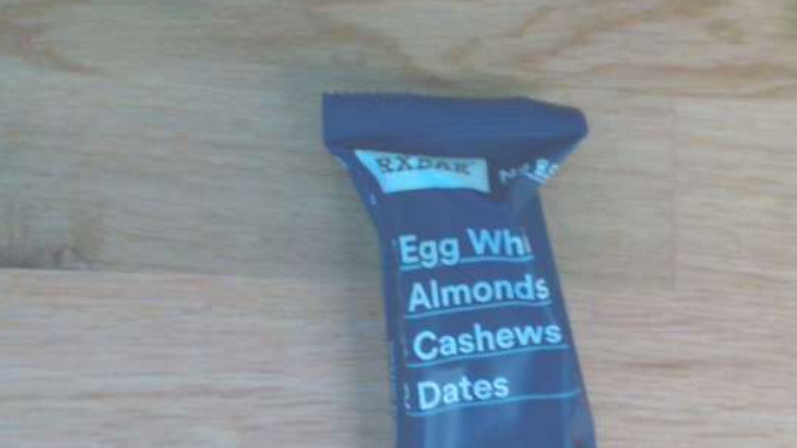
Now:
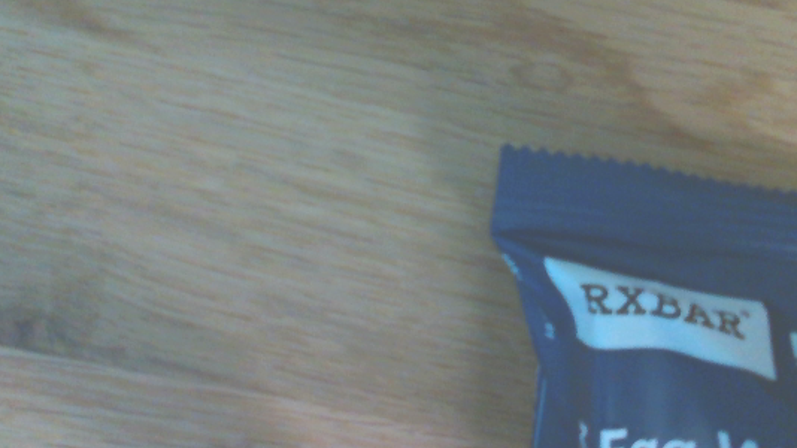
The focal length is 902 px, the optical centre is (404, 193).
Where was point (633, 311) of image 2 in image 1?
[406, 168]
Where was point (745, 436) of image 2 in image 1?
[480, 228]
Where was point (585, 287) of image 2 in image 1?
[378, 160]
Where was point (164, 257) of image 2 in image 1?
[138, 200]
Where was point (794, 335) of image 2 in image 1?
[502, 171]
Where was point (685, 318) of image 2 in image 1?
[434, 167]
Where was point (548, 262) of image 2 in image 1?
[357, 152]
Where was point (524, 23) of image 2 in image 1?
[333, 29]
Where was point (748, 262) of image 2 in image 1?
[475, 138]
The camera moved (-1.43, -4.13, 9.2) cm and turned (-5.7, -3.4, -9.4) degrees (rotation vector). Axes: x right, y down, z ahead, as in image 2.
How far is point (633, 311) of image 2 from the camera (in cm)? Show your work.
In image 1: (406, 168)
Lens distortion: small
Corrected for the turn = (406, 168) rotated by (5.7, 3.4, 9.4) degrees = (471, 83)
Shift in y = 83 - 311 = -228 px
Pixels from centre = 83 - 193 = -110 px
Depth = (focal length * move down - pixels from centre * move ahead) / shift = (902 * (-4.13) - (-110) * 9.2) / (-228) = (-3725.26 - (-1012)) / (-228) = -2713.26 / (-228) = 11.9 cm
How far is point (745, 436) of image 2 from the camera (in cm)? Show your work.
In image 1: (480, 228)
Lens distortion: small
Corrected for the turn = (480, 228) rotated by (5.7, 3.4, 9.4) degrees = (535, 155)
Shift in y = 155 - 436 = -281 px
Pixels from centre = 155 - 193 = -38 px
Depth = (focal length * move down - pixels from centre * move ahead) / shift = (902 * (-4.13) - (-38) * 9.2) / (-281) = (-3725.26 - (-349.6)) / (-281) = -3375.66 / (-281) = 12.0 cm
